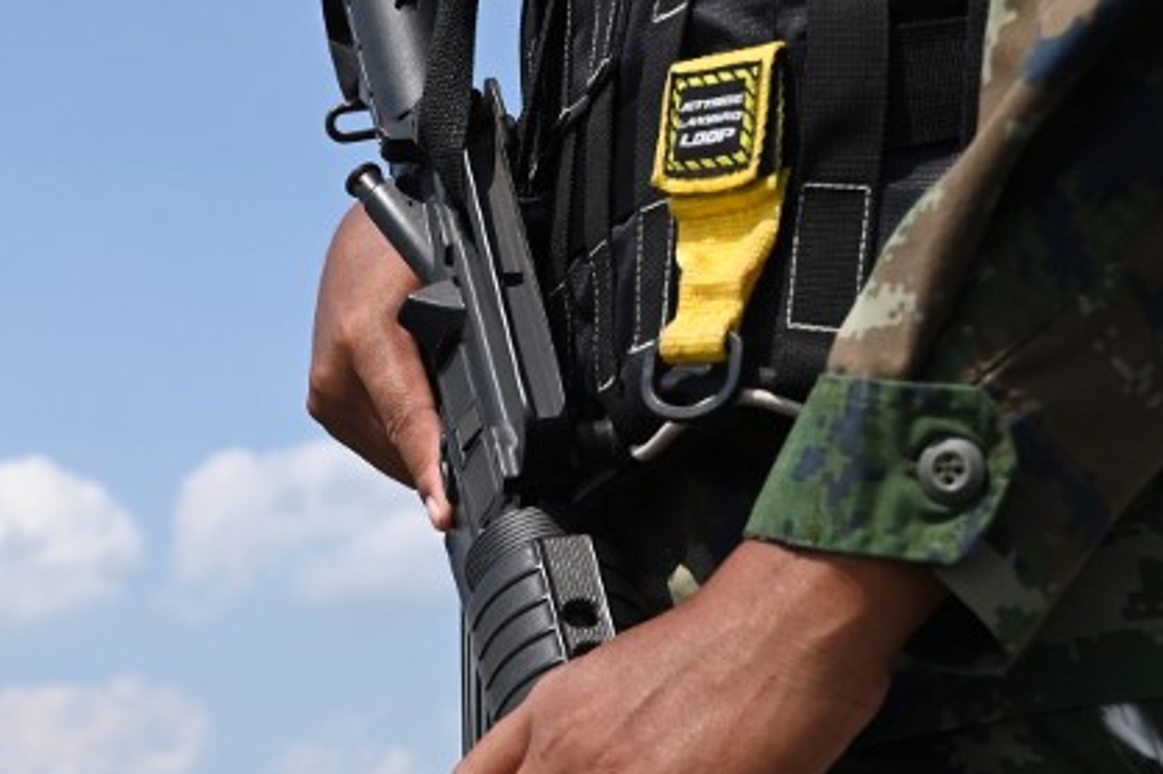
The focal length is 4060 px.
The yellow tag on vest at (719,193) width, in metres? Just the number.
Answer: 0.05
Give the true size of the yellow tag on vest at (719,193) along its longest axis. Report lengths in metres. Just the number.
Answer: 0.12
